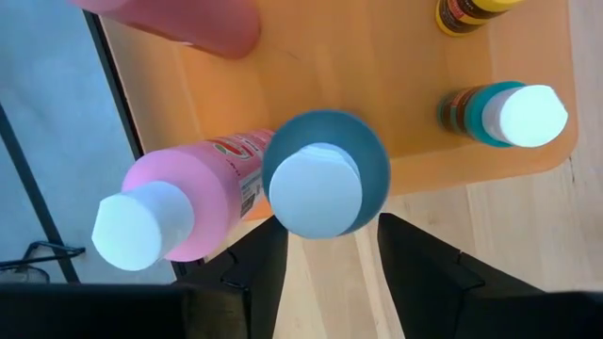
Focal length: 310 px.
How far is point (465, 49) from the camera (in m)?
0.22
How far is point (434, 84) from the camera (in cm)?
22.7
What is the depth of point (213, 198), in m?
0.12
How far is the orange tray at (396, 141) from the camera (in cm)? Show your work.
Actual size ≈ 35.0 cm
Edges: (129, 97), (576, 97)
Apparent size = 576 - 129 = 447 px
Depth = focal length × actual size / apparent size = 310 × 35.0 / 447 = 24.3 cm
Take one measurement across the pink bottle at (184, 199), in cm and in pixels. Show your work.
Actual size ≈ 4.8 cm
Edges: (174, 148), (197, 258)
Apparent size = √((197 - 174)² + (258 - 148)²) = 112 px
